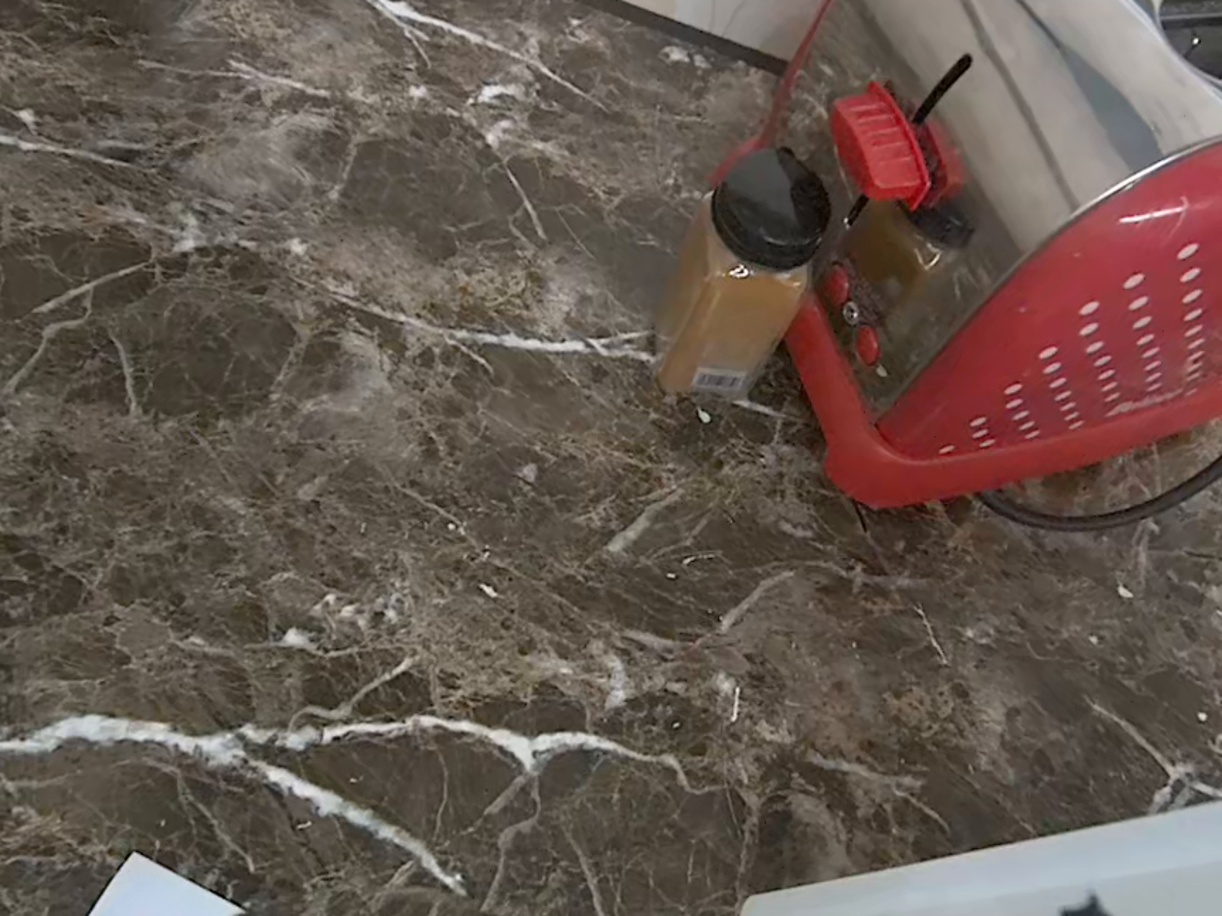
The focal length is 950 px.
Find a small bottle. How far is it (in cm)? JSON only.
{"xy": [755, 232], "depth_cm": 33.7}
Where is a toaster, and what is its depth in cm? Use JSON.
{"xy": [1115, 150], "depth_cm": 28.9}
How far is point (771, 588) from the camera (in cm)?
39.3
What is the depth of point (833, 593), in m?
0.398
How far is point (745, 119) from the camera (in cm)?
51.4
